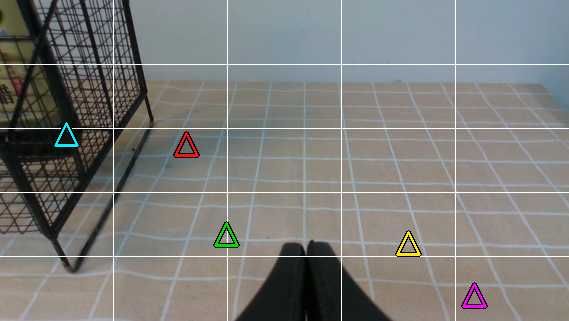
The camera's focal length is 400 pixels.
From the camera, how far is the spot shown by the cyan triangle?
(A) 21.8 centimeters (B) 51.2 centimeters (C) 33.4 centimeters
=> C
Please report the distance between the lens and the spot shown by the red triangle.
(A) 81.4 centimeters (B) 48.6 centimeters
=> B
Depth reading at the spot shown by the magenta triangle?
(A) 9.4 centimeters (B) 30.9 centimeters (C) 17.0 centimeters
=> B
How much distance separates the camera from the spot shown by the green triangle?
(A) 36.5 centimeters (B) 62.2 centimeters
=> A
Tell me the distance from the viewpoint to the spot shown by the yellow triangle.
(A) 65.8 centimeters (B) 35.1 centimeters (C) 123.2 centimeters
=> B
